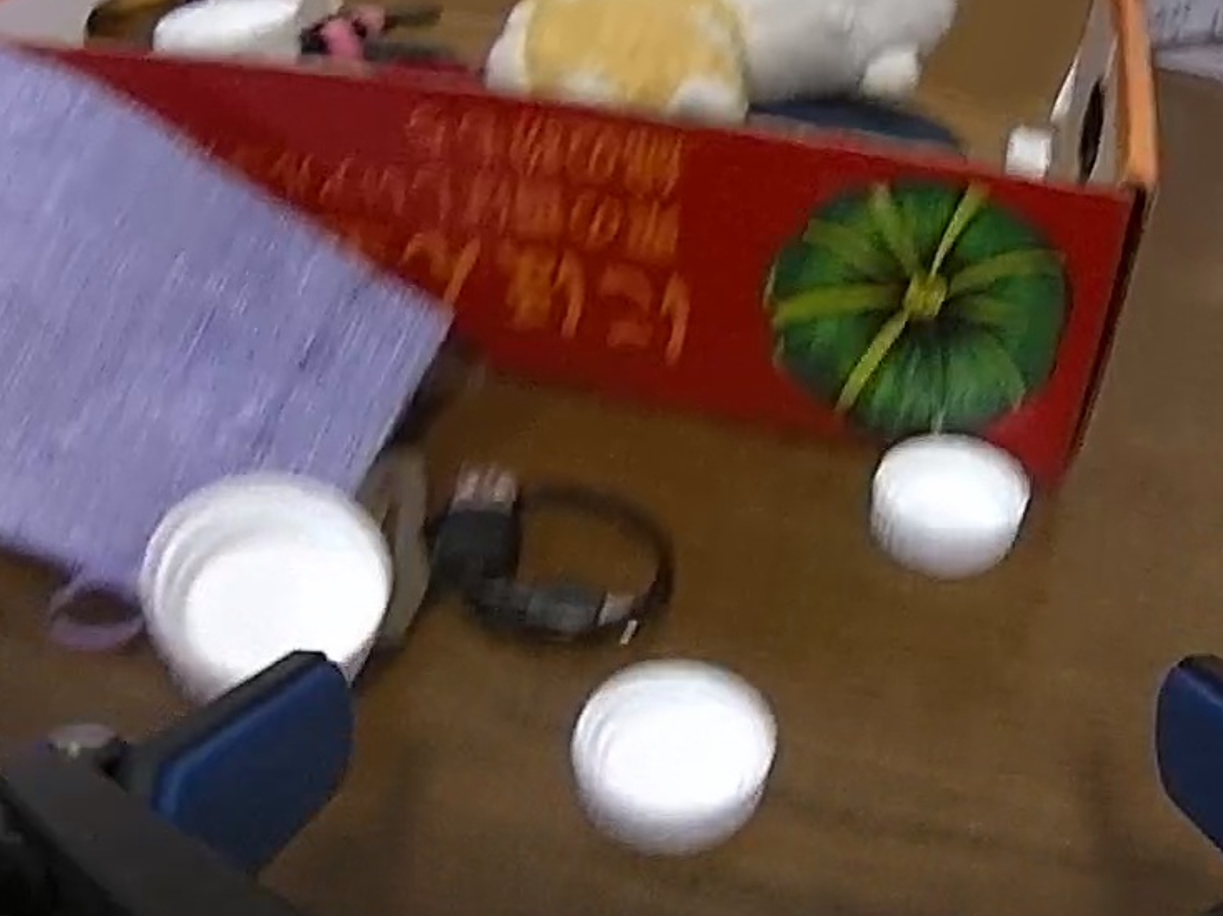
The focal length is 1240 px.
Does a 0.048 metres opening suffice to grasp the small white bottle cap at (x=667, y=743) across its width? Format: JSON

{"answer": true}

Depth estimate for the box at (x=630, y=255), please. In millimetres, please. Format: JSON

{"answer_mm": 249}

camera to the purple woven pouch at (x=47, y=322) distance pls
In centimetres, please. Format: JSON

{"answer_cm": 21.9}

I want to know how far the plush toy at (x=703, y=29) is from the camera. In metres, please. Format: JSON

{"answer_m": 0.278}

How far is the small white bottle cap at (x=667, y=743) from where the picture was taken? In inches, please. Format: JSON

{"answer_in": 7.2}

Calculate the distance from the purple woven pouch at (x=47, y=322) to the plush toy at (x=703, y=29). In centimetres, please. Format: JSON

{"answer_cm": 15.8}

